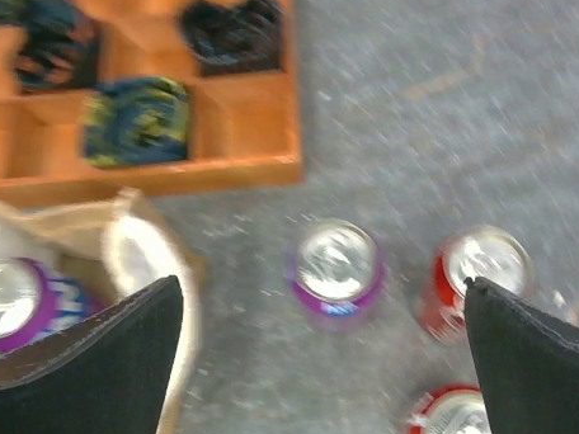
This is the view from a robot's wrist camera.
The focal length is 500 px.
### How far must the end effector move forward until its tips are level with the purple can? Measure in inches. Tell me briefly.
About 4.0 inches, forward only.

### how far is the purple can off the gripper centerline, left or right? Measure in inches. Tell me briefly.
For the purple can: 0.3 inches right.

